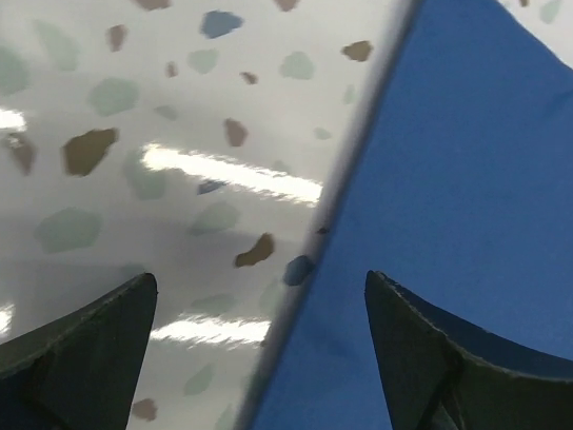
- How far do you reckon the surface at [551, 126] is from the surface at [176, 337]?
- 23.0 cm
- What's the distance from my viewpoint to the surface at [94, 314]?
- 10.0 cm
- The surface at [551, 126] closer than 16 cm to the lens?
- nope
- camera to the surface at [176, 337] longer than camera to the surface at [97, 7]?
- yep
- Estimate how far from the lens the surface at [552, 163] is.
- 23.8 cm
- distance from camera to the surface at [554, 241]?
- 25.1 cm
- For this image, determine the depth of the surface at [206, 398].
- 17.0 cm
